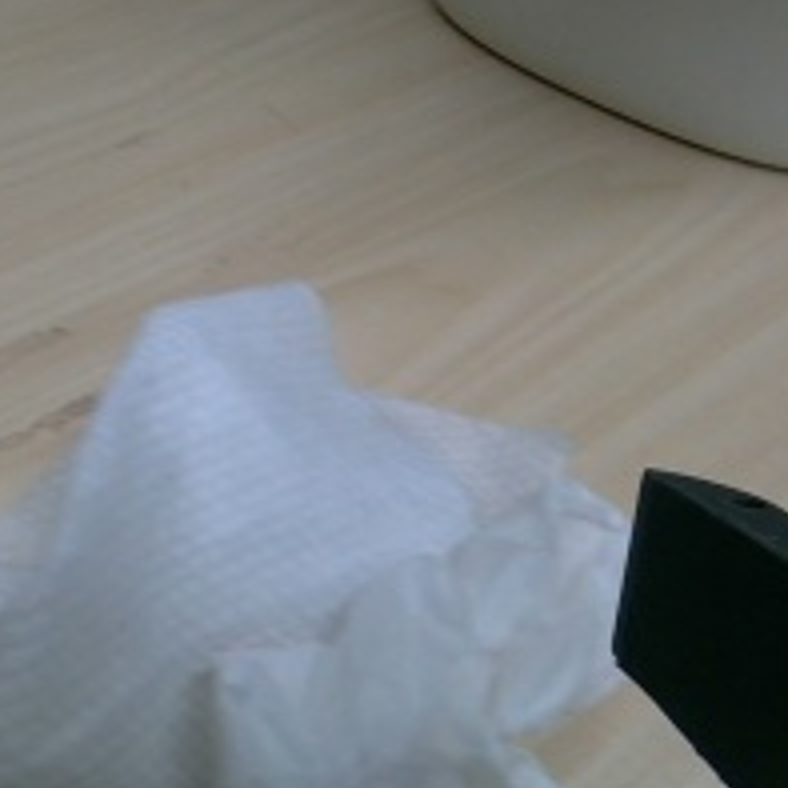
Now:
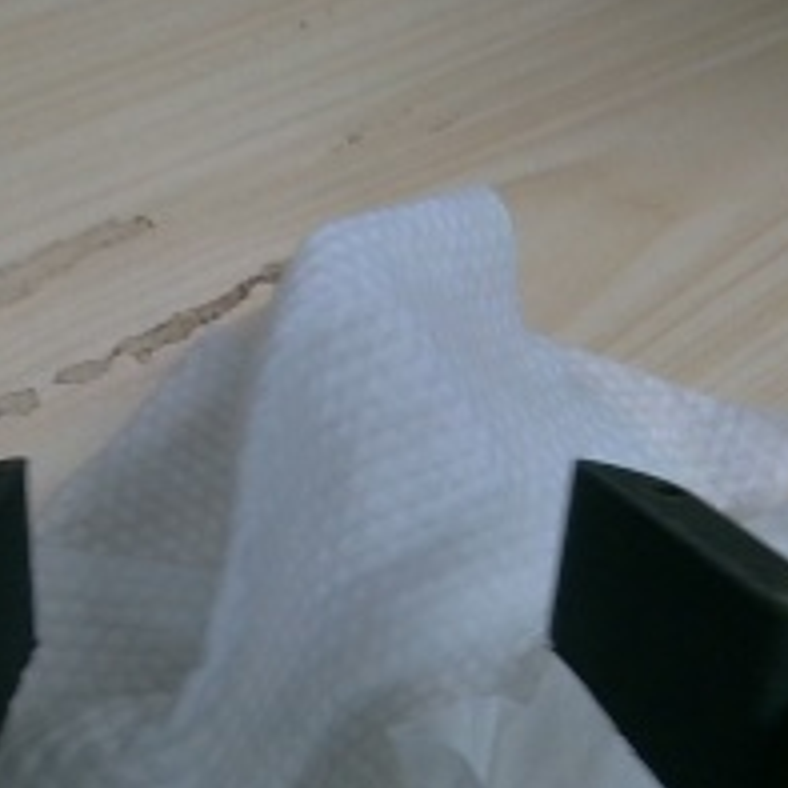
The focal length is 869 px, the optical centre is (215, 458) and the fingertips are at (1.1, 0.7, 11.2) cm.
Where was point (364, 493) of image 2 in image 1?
[191, 490]
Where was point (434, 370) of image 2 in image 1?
[240, 401]
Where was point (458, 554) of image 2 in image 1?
[270, 533]
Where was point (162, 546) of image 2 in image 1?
[58, 552]
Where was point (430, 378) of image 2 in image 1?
[236, 406]
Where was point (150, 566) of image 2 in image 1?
[46, 570]
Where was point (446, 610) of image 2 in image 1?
[266, 576]
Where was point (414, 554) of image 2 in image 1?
[235, 533]
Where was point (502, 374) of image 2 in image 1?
[310, 408]
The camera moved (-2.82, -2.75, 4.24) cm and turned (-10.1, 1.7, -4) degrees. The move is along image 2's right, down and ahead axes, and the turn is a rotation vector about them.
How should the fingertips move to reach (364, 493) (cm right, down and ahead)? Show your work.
Match in image 1: (191, 490)
Lens distortion: small
Without the rotation = (191, 490) rotated by (10.1, -1.7, 4) degrees = (168, 333)
Disparity in x = 168 - 364 = -196 px
Pixels from centre = 168 - 215 = -47 px
Depth = (focal length × move right - pixels from centre × move ahead) / disparity = (869 × (-2.82) - (-47) × 4.24) / (-196) = (-2450.58 - (-199.28)) / (-196) = -2251.3 / (-196) = 11.5 cm
Right of the camera = (x - centre x) × depth / focal length = (364 - 215) × 11.5 / 869 = 2.0 cm
Down from the camera = (y - centre y) × depth / focal length = (493 - 458) × 11.5 / 869 = 0.5 cm
From the fingertips = (right, down, depth) - fingertips = (2.0, 0.5, 11.5) - (1.1, 0.7, 11.2) = (0.9, -0.2, 0.3) cm
Between the fingers? yes
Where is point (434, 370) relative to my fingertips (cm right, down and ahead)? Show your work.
Match in image 1: (240, 401)
Lens distortion: small
Without the rotation = (240, 401) rotated by (10.1, -1.7, 4) degrees = (224, 245)
Disparity in x = 224 - 434 = -210 px
Pixels from centre = 224 - 215 = 9 px
Depth = (focal length × move right - pixels from centre × move ahead) / disparity = (869 × (-2.82) - 9 × 4.24) / (-210) = (-2450.58 - 38.16) / (-210) = -2488.74 / (-210) = 11.9 cm
Right of the camera = (x - centre x) × depth / focal length = (434 - 215) × 11.9 / 869 = 3.0 cm
Down from the camera = (y - centre y) × depth / focal length = (370 - 458) × 11.9 / 869 = -1.2 cm
From the fingertips = (right, down, depth) - fingertips = (3.0, -1.2, 11.9) - (1.1, 0.7, 11.2) = (1.9, -1.9, 0.7) cm
Between the fingers? maybe
